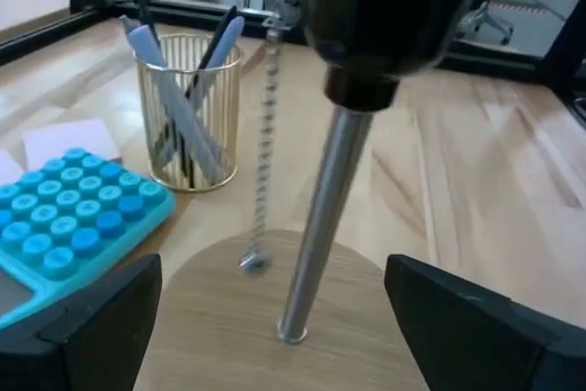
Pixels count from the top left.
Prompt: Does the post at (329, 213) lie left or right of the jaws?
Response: Hmm, right.

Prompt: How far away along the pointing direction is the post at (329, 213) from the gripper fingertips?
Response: It's 3.5 cm.

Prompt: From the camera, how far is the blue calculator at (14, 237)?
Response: The blue calculator at (14, 237) sits about 21.6 cm away.

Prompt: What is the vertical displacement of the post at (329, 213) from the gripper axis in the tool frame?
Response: Should be 0.5 cm up.

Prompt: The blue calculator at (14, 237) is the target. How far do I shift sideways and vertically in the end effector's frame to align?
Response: The sideways and vertical offset from the gripper's axis to the blue calculator at (14, 237) is 14.6 cm left and 3.6 cm down.

